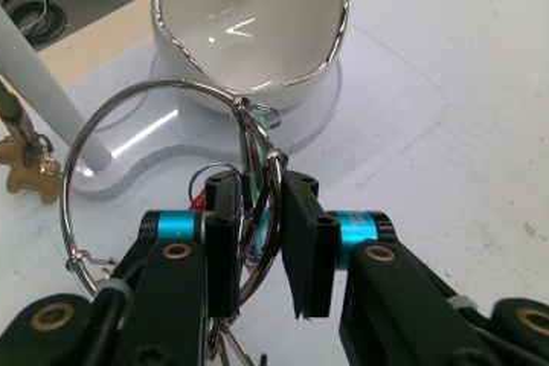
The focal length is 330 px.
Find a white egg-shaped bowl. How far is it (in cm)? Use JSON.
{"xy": [255, 46], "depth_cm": 28.3}
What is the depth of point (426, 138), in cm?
27.3
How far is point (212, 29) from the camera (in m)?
0.278
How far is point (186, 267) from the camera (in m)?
0.065
